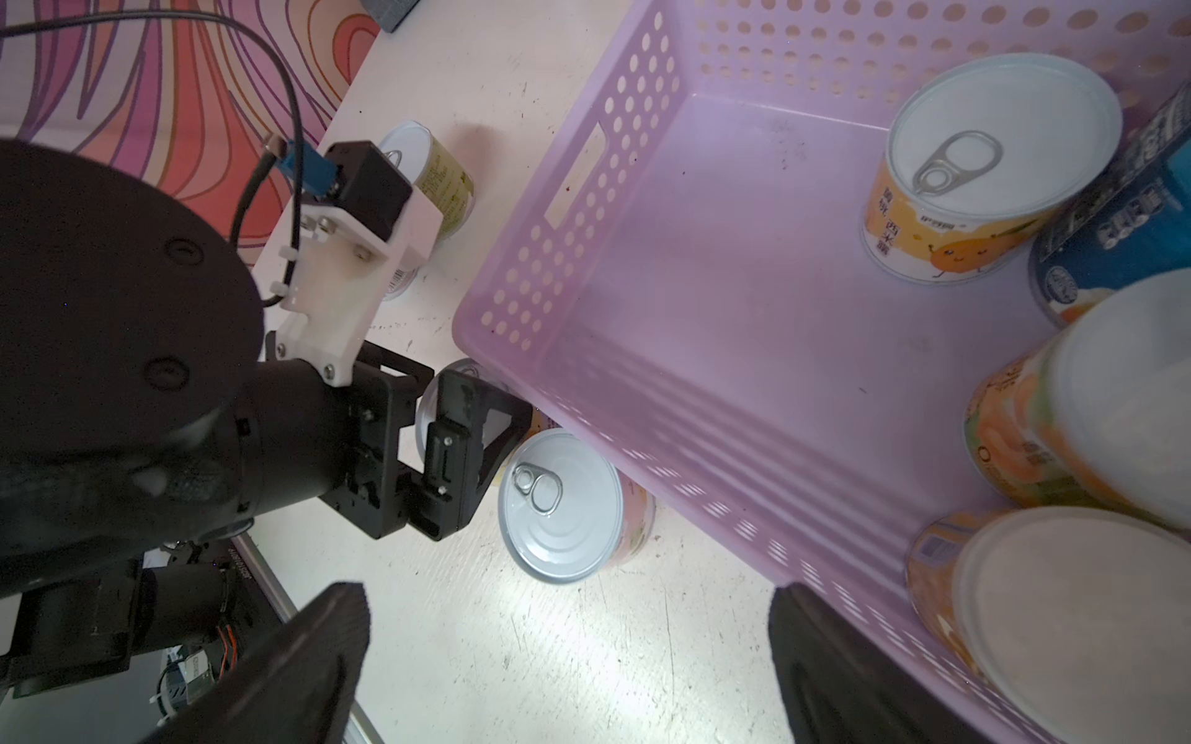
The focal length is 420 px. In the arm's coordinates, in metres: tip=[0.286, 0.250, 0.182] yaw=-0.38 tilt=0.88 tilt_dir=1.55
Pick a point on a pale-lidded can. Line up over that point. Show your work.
Pale-lidded can: at (1007, 135)
Where the gripper would land: (692, 559)
Error right in the image ≈ 0.160 m
Error up in the image ≈ 0.168 m
Image right, in the arm's axes = (cos(yaw), sin(yaw)) = (cos(-0.38), sin(-0.38)) = (0.929, -0.371)
Image up, in the arm's axes = (-sin(yaw), cos(yaw)) = (0.371, 0.929)
Move = error right · image right + error up · image up = 0.160 · (0.929, -0.371) + 0.168 · (0.371, 0.929) = (0.211, 0.097) m
Goal = tip + move = (0.286, 0.250) + (0.211, 0.097) = (0.497, 0.347) m
Length of the move = √(0.211² + 0.097²) = 0.232 m
Already lined up (within 0.02 m)? 0.232 ≥ 0.02, so no
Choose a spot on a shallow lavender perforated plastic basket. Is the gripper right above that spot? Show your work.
Shallow lavender perforated plastic basket: at (696, 321)
Where the gripper would land: (692, 559)
Error right in the image ≈ 0.016 m
Error up in the image ≈ 0.140 m
Image right, in the arm's axes = (cos(yaw), sin(yaw)) = (cos(-0.38), sin(-0.38)) = (0.929, -0.371)
Image up, in the arm's axes = (-sin(yaw), cos(yaw)) = (0.371, 0.929)
Move = error right · image right + error up · image up = 0.016 · (0.929, -0.371) + 0.140 · (0.371, 0.929) = (0.067, 0.124) m
Goal = tip + move = (0.286, 0.250) + (0.067, 0.124) = (0.353, 0.374) m
Length of the move = √(0.067² + 0.124²) = 0.141 m
Lined up (within 0.02 m)? 0.141 ≥ 0.02, so no
